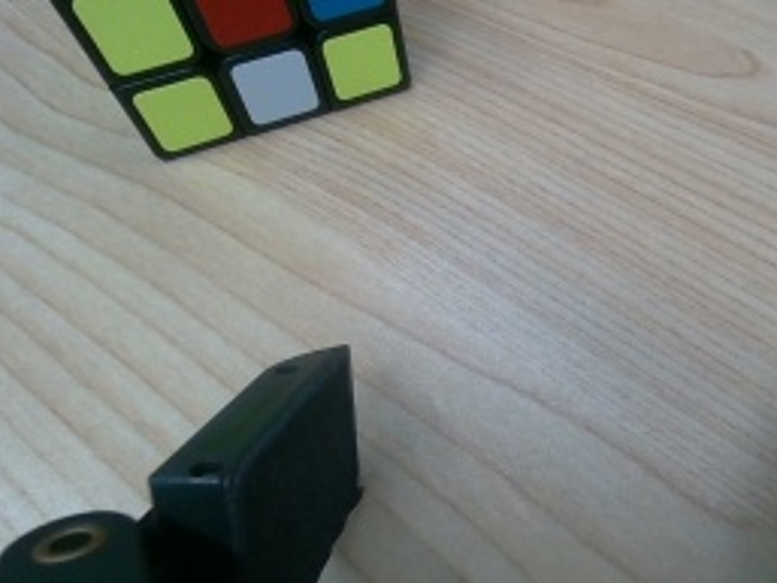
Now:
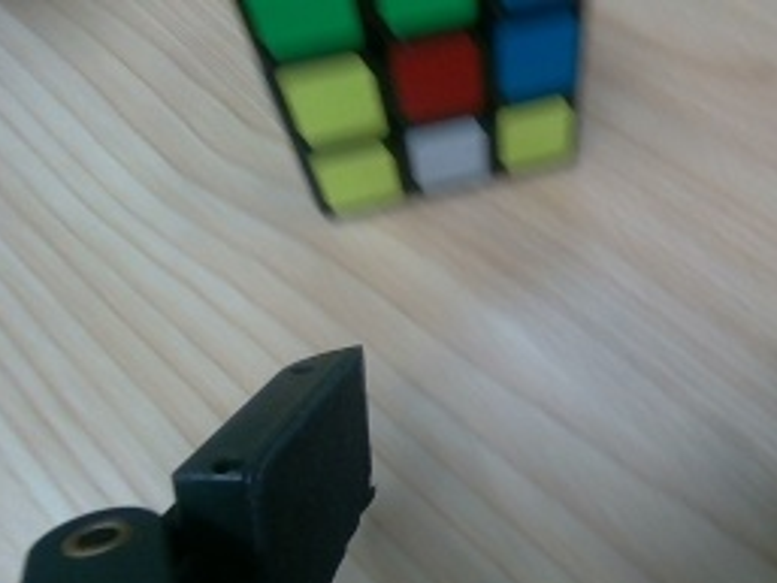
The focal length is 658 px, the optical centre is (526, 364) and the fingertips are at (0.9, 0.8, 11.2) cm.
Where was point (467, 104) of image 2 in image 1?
[279, 25]
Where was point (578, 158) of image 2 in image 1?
[408, 82]
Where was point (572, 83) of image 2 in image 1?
[392, 4]
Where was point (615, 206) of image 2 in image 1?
[449, 126]
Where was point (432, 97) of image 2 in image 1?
[239, 19]
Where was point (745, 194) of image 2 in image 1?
[573, 103]
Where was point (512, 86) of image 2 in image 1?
[324, 5]
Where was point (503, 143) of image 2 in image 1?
[328, 69]
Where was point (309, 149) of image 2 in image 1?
[119, 78]
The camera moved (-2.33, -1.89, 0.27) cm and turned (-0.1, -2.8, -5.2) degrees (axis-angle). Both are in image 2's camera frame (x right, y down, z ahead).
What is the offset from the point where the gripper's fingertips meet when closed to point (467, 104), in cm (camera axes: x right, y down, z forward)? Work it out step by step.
Match in image 1: (279, 25)
Lens distortion: small
Without the rotation = (279, 25) rotated by (0.1, 2.8, 5.2) degrees = (346, 10)
Disparity in x = 346 - 467 = -121 px
Pixels from centre = 346 - 526 = -180 px
Depth = (focal length * move right - pixels from centre * move ahead) / disparity = (658 * (-2.33) - (-180) * 0.27) / (-121) = (-1533.14 - (-48.6)) / (-121) = -1484.54 / (-121) = 12.3 cm
Right of the camera = (x - centre x) * depth / focal length = (467 - 526) * 12.3 / 658 = -1.1 cm
Down from the camera = (y - centre y) * depth / focal length = (104 - 364) * 12.3 / 658 = -4.9 cm
From the fingertips = (right, down, depth) - fingertips = (-1.1, -4.9, 12.3) - (0.9, 0.8, 11.2) = (-2.0, -5.7, 1.1) cm
Is that point where the fingertips would close? no
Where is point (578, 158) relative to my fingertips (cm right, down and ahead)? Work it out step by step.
Match in image 1: (408, 82)
Lens distortion: small
Without the rotation = (408, 82) rotated by (0.1, 2.8, 5.2) degrees = (467, 74)
Disparity in x = 467 - 578 = -111 px
Pixels from centre = 467 - 526 = -59 px
Depth = (focal length * move right - pixels from centre * move ahead) / disparity = (658 * (-2.33) - (-59) * 0.27) / (-111) = (-1533.14 - (-15.93)) / (-111) = -1517.21 / (-111) = 13.7 cm
Right of the camera = (x - centre x) * depth / focal length = (578 - 526) * 13.7 / 658 = 1.1 cm
Down from the camera = (y - centre y) * depth / focal length = (158 - 364) * 13.7 / 658 = -4.3 cm
From the fingertips = (right, down, depth) - fingertips = (1.1, -4.3, 13.7) - (0.9, 0.8, 11.2) = (0.2, -5.1, 2.5) cm
Is that point where the fingertips would close? no
